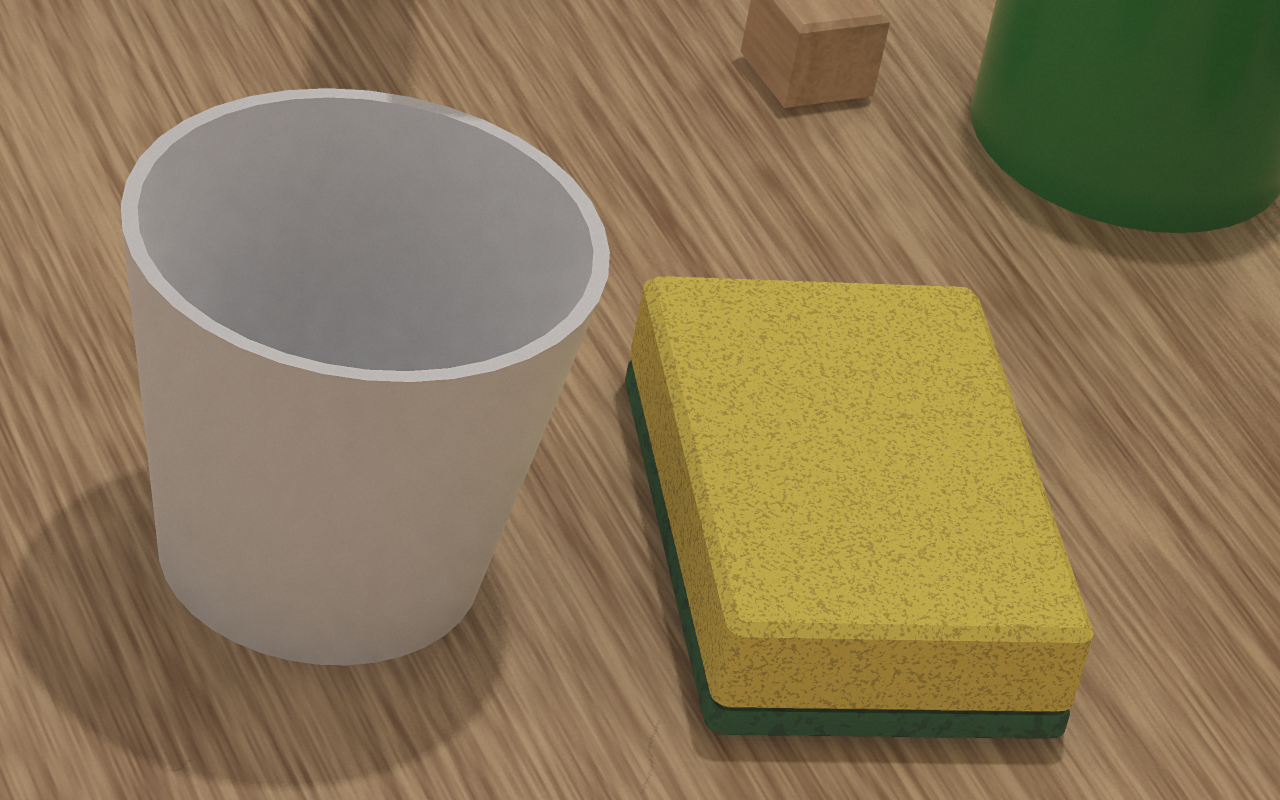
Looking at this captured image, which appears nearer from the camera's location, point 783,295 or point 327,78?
point 783,295

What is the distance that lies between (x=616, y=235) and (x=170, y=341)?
18.4cm

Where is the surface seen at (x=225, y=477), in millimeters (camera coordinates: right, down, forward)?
(-74, 14, 753)

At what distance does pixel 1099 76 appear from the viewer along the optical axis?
91.8 centimetres

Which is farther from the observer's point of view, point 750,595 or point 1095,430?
point 1095,430

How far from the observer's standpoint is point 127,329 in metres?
0.853

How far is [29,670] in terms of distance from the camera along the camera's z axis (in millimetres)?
769

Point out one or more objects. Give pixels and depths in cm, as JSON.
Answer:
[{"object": "cup", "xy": [360, 276], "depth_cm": 80.9}, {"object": "sponge", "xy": [852, 512], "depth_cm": 79.9}]

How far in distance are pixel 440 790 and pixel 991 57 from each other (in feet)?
0.866

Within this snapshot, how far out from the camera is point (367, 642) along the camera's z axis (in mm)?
780

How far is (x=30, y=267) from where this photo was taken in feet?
2.834

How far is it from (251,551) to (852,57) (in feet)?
0.803

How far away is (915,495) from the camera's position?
0.806 m

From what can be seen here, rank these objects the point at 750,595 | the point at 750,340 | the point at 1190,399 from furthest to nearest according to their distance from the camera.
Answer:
the point at 1190,399, the point at 750,340, the point at 750,595

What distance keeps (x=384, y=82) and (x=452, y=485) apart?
8.04 inches

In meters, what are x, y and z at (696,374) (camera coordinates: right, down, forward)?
(0.011, -0.005, 0.825)

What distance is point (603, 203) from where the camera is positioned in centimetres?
91.3

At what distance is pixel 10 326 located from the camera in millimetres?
848
